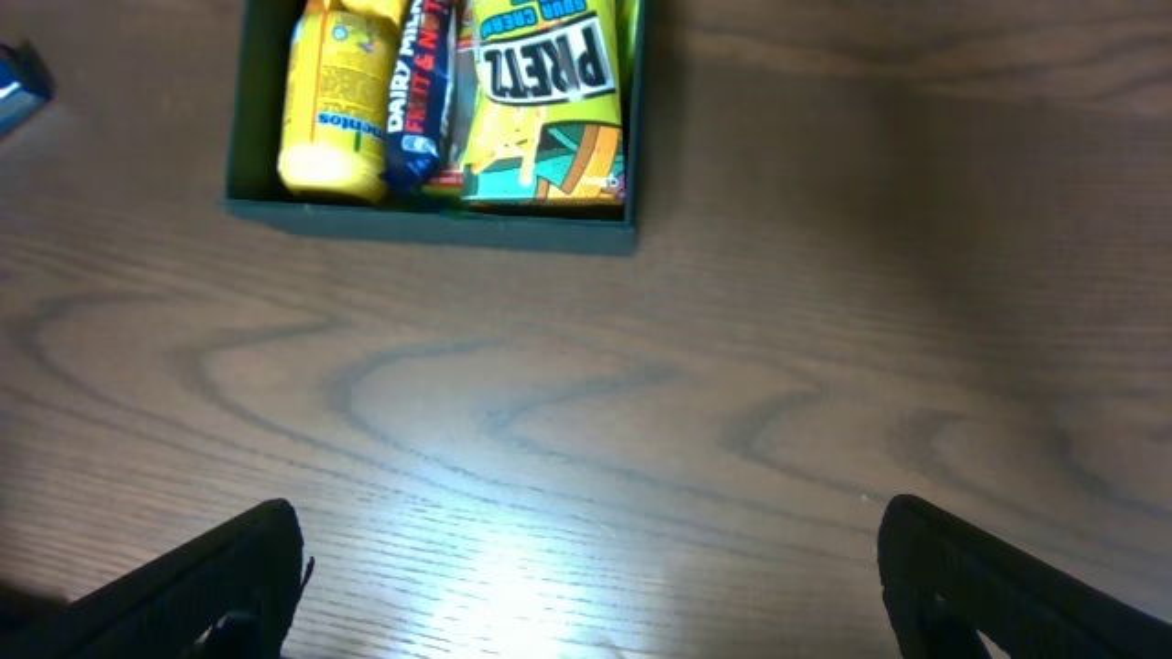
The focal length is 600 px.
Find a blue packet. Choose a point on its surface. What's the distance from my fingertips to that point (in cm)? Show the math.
Where the fingertips would meet: pixel (579, 545), depth ~ 9.5 cm
Blue packet: pixel (422, 75), depth ~ 30.5 cm
Ahead = object depth - fingertip depth = 30.5 - 9.5 = 21.0 cm
Right of the fingertips ~ -8.1 cm
Down from the fingertips ~ -16.4 cm
Total distance = sqrt(ahead**2 + right**2 + down**2) = sqrt(21.0**2 + (-8.1)**2 + (-16.4)**2) = 27.8 cm
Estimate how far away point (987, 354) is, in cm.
33.0
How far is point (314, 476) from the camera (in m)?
0.351
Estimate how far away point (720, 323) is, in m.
0.340
